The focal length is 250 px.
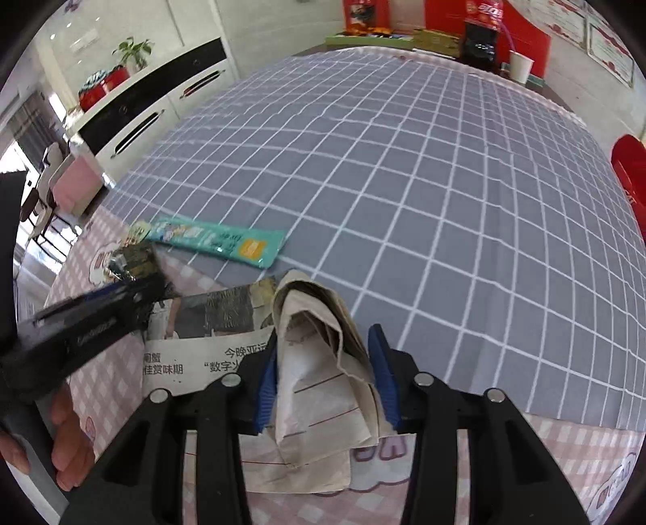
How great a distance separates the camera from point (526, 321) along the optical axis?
4.79 inches

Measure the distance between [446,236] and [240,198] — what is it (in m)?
0.172

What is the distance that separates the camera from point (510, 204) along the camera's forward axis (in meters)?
0.167

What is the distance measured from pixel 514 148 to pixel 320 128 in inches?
9.27

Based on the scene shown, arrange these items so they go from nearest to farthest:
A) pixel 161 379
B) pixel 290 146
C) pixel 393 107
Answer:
pixel 161 379 < pixel 290 146 < pixel 393 107

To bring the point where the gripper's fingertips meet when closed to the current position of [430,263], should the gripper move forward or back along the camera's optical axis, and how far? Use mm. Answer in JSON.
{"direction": "forward", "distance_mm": 23}

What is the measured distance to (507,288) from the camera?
0.443ft

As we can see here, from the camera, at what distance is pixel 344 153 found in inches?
8.55

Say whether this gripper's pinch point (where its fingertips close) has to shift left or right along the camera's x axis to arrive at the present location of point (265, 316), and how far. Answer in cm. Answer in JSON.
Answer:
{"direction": "left", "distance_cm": 3.4}

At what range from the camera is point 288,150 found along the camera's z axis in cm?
23.2

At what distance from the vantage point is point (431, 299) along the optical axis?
141 mm

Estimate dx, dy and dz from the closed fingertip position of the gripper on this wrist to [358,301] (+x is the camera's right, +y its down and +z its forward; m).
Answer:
(0.019, -0.018, 0.018)

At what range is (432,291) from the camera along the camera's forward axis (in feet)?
0.470

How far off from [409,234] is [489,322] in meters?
0.081

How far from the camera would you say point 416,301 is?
14.2cm

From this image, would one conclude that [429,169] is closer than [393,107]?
Yes

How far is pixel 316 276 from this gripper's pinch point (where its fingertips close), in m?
0.045

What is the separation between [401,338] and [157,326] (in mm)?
153

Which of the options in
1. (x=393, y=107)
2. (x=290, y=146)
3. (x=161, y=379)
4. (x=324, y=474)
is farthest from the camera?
(x=393, y=107)

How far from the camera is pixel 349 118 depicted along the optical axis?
251mm

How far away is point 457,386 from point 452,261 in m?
0.081

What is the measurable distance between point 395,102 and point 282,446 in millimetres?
370

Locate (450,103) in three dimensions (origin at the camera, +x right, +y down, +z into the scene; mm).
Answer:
(179, -237, 262)

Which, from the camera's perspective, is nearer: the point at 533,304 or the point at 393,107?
the point at 533,304

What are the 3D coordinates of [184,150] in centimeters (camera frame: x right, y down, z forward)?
(-19.8, -16.9, 28.0)

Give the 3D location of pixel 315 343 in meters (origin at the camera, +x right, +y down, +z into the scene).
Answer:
(-0.004, 0.031, 0.101)

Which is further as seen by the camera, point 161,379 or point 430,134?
point 430,134
